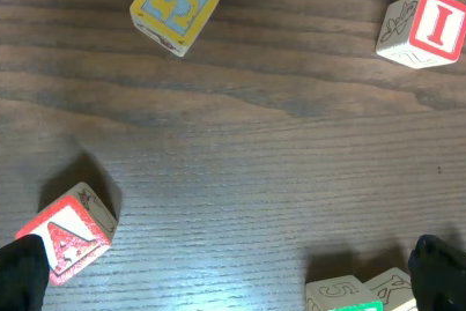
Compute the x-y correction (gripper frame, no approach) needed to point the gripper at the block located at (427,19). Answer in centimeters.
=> It's 10.2 cm to the right and 3.7 cm up in the gripper's frame.
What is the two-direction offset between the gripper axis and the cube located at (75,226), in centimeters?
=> In the end effector's frame, pointing the fingers straight at the cube located at (75,226) calls for a shift of 6.4 cm to the left and 3.8 cm down.
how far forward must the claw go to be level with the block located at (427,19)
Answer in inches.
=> 4.8 in ahead.
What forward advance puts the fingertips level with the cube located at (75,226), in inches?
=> Close to 2.1 in.
